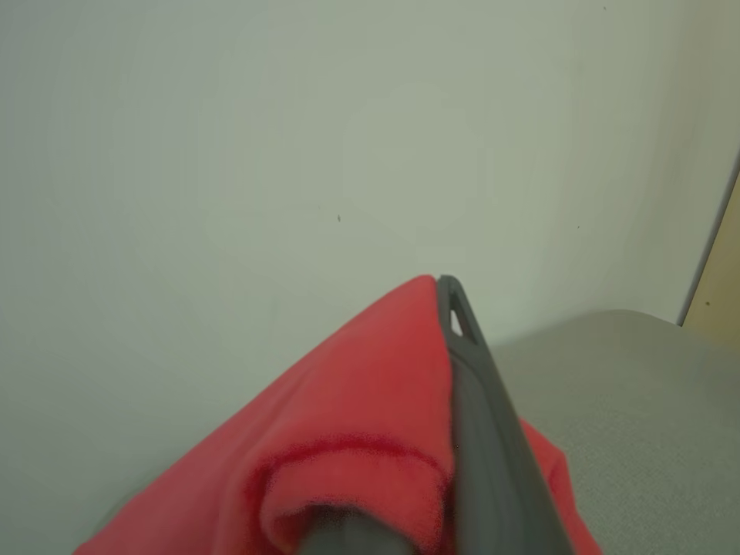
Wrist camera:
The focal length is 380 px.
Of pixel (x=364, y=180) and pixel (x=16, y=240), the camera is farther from pixel (x=364, y=180).
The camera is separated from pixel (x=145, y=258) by 37.5 centimeters.
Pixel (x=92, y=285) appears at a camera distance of 36.4 centimeters.
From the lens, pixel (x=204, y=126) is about 35.0 centimeters away.
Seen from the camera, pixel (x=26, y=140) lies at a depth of 30.4 centimeters.
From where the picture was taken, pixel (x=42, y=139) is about 30.8 centimeters away.
